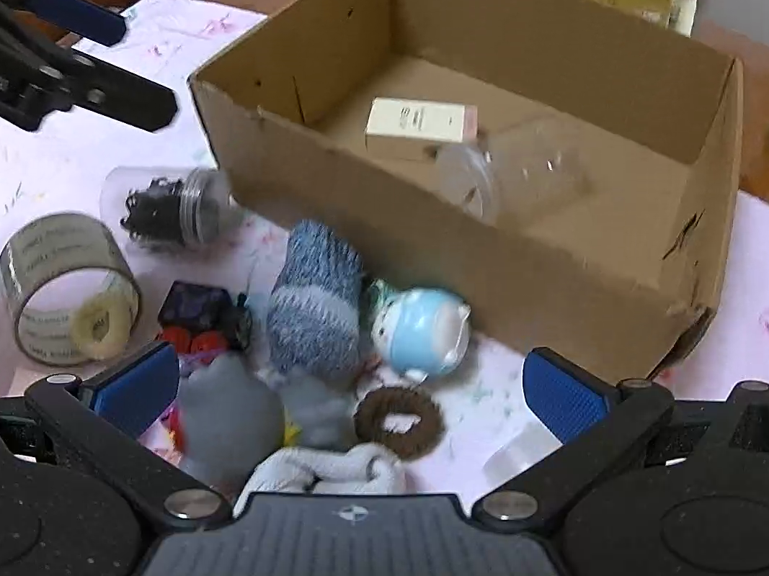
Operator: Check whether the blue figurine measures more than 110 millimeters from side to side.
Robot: nope
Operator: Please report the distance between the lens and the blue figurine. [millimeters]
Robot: About 252 millimeters from the camera.
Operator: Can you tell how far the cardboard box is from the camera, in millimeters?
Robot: Close to 196 millimeters.
